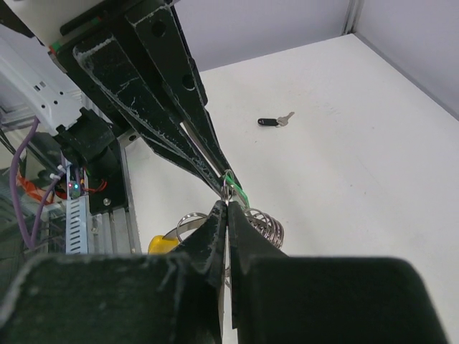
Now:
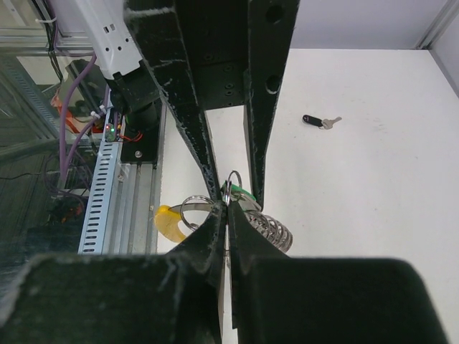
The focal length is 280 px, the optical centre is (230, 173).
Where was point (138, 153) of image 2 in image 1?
[106, 200]
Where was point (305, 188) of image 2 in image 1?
[279, 186]
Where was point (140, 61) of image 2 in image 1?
[81, 110]
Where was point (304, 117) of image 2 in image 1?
[259, 121]
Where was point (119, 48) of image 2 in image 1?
[55, 102]
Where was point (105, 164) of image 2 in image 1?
[75, 222]
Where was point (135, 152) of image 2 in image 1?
[103, 200]
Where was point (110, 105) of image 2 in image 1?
[68, 163]
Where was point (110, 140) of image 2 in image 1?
[76, 197]
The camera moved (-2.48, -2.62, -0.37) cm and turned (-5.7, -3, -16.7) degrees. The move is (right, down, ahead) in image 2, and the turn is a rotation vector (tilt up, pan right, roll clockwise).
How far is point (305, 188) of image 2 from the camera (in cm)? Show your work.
Match in image 1: (279, 186)
Lens distortion: small
With the camera's turn undone = (279, 186) rotated by (5.7, 3, 16.7) degrees = (292, 174)
Shift in y = 174 - 188 = -14 px
Pixels from centre = 174 - 173 = 1 px
Depth = (focal length * move down - pixels from centre * move ahead) / shift = (280 * (-2.62) - 1 * (-0.37)) / (-14) = (-733.6 - (-0.37)) / (-14) = -733.23 / (-14) = 52.4 cm
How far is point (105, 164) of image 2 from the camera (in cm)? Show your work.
Match in image 1: (75, 222)
Lens distortion: small
With the camera's turn undone = (75, 222) rotated by (5.7, 3, 16.7) degrees = (91, 150)
Shift in x = 91 - 105 = -14 px
Pixels from centre = 91 - 230 = -139 px
Depth = (focal length * move right - pixels from centre * move ahead) / shift = (280 * (-2.48) - (-139) * (-0.37)) / (-14) = (-694.4 - 51.43) / (-14) = -745.83 / (-14) = 53.3 cm
